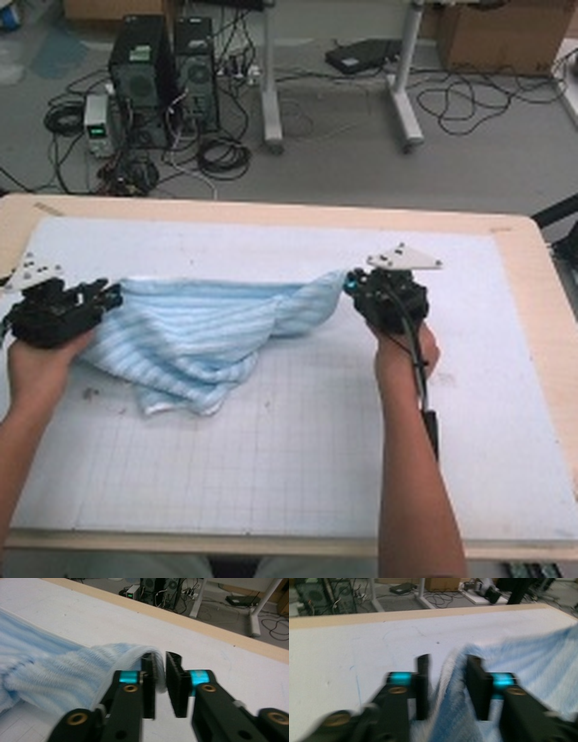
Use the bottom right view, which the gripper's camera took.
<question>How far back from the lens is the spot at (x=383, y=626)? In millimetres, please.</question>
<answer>about 295 mm</answer>
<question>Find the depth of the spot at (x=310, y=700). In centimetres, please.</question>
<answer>about 16.8 cm</answer>
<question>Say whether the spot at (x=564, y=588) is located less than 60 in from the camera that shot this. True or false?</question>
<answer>false</answer>
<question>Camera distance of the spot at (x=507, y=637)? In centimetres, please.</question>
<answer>about 33.8 cm</answer>
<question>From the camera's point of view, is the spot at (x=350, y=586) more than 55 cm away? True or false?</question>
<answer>true</answer>
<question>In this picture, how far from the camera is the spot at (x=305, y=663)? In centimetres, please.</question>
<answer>about 20.4 cm</answer>
